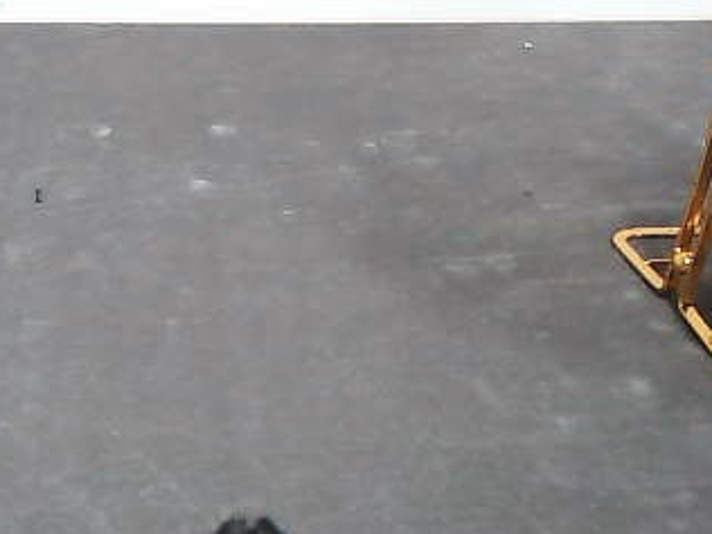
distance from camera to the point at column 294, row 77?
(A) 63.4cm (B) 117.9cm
A
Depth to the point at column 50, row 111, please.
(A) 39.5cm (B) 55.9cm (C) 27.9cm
B
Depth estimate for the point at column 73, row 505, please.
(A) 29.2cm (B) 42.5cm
A
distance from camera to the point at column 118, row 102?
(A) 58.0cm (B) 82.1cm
A
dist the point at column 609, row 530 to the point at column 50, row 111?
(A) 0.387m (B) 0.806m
A
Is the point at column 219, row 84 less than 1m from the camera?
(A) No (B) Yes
B
